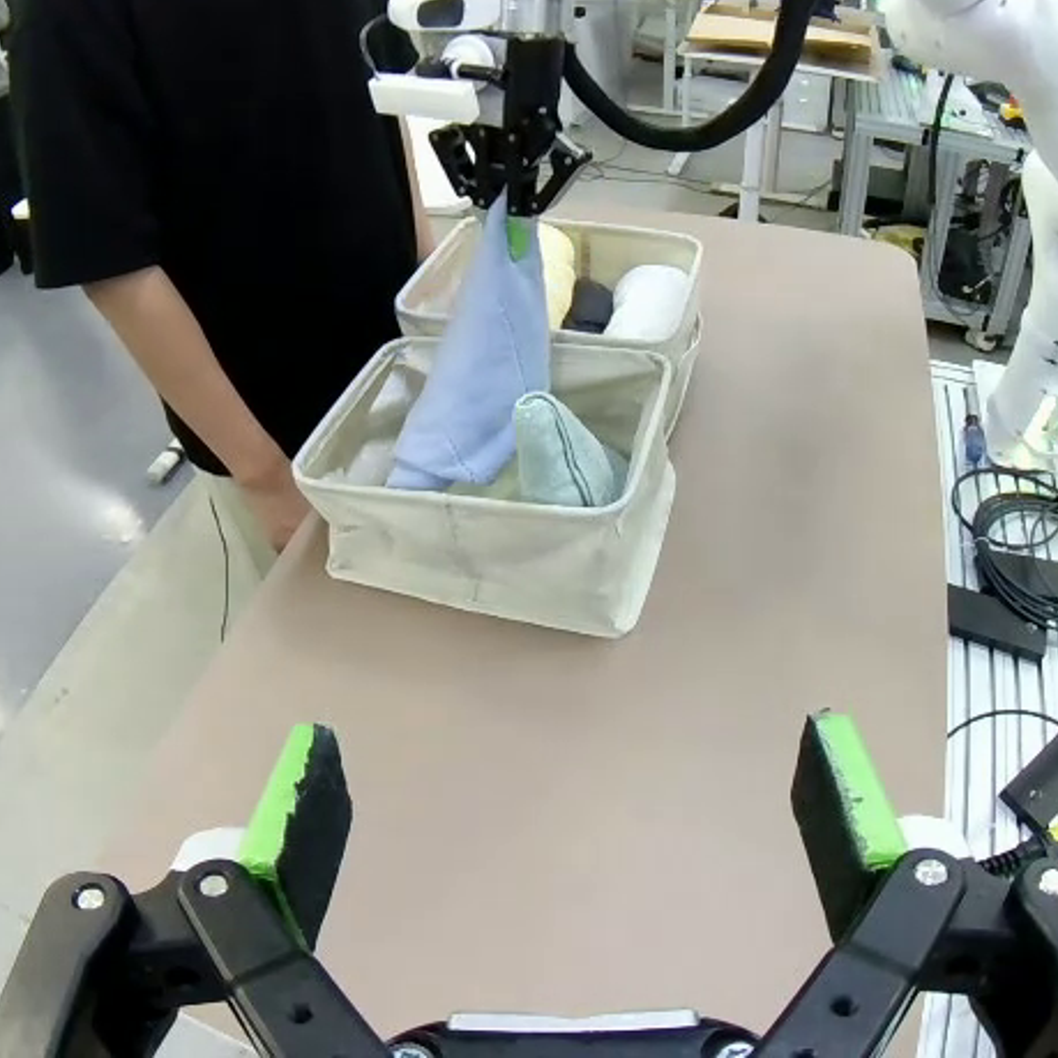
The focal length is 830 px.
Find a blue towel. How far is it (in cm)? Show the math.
Location: (457, 436)
Edges: (442, 490), (538, 248)
Span in the image = √((538 - 442)² + (490 - 248)²) = 260 px
Physical span ≈ 20.5 cm
Distance = focal length · physical span / span in the image = 830 · 20.5 / 260 = 65.4 cm
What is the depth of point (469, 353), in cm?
62.0
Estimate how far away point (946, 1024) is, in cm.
53.7
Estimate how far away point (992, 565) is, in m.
0.86
